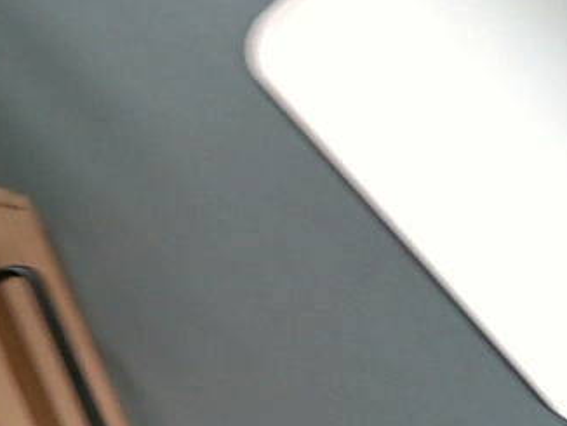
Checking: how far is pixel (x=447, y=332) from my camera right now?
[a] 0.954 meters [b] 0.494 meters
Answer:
[b]
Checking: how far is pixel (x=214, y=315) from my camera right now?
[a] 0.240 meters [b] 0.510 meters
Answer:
[b]
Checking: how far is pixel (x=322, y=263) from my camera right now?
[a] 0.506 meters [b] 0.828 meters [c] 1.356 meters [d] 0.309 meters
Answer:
[a]
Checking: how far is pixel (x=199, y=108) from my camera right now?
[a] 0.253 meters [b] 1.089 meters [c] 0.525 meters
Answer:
[c]
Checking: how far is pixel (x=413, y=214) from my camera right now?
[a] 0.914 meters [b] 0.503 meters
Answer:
[b]
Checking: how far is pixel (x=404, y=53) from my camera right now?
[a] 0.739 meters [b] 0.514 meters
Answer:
[b]
